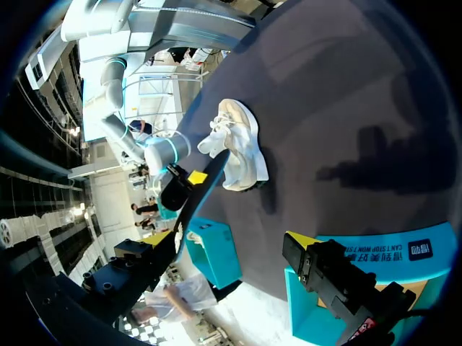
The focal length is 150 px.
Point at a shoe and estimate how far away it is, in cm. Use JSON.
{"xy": [234, 126], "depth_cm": 39.7}
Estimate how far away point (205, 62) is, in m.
1.909
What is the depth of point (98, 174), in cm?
518.7
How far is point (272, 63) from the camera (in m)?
0.315
